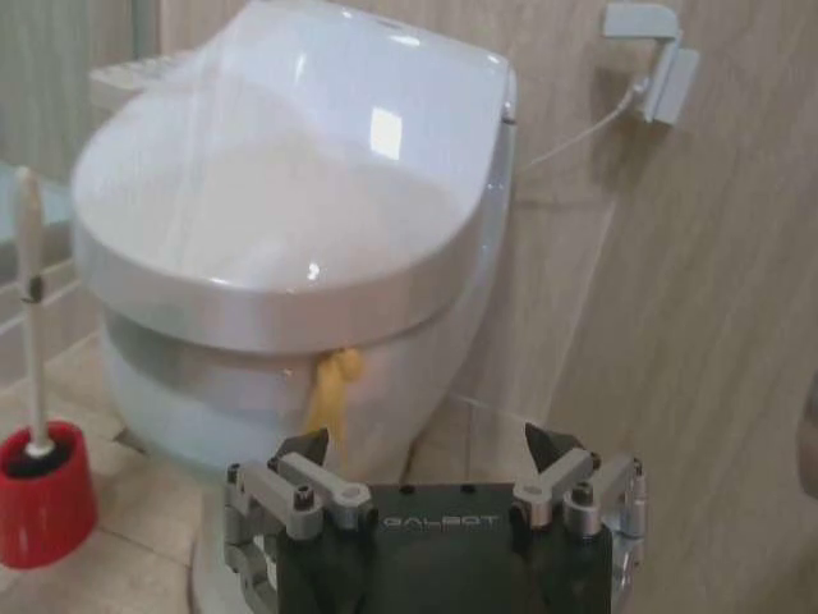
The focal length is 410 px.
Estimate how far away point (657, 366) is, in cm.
66.0
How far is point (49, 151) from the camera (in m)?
0.789
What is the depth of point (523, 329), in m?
0.971
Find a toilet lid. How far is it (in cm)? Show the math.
Pixel: (279, 201)
Edges: (89, 144), (480, 210)
Span in pixels = √((480 − 89)² + (210 − 144)²) = 397 px
Actual span ≈ 33.0 cm
Distance = focal length × actual span / span in pixels = 410 × 33.0 / 397 = 34.1 cm
